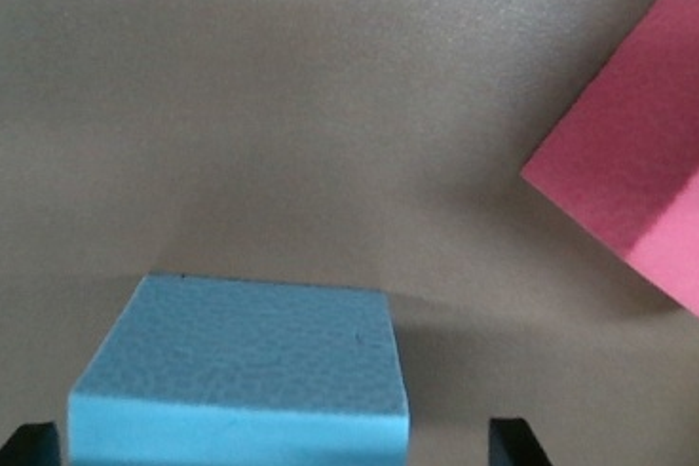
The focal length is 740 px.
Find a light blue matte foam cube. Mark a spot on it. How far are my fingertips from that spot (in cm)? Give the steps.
Where the fingertips would meet: at (275, 434), depth ≈ 16.4 cm
Light blue matte foam cube: at (240, 406), depth ≈ 12.9 cm
Ahead = object depth - fingertip depth = 12.9 - 16.4 = -3.5 cm
Right of the fingertips ≈ -0.4 cm
Down from the fingertips ≈ -1.8 cm
Total distance = √(ahead² + right² + down²) = √((-3.5)² + (-0.4)² + (-1.8)²) = 4.0 cm
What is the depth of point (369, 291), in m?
0.182
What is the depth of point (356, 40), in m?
0.168
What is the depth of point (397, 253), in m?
0.180
